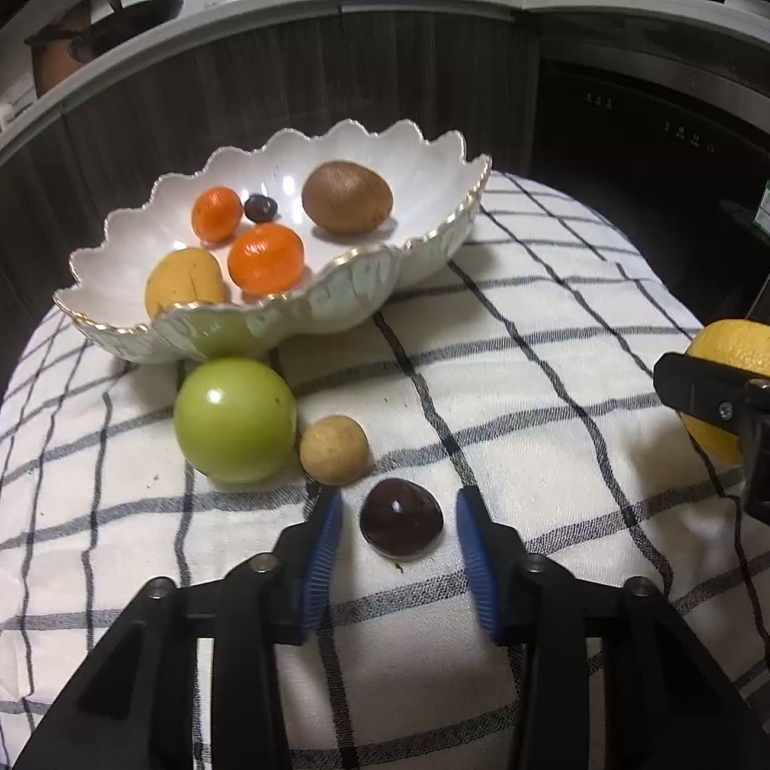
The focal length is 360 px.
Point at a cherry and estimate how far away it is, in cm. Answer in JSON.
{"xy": [401, 527], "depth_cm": 10.7}
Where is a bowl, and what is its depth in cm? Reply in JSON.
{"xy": [343, 285], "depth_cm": 12.2}
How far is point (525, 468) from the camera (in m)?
0.138
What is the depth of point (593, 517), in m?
0.123
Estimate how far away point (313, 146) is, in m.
0.275
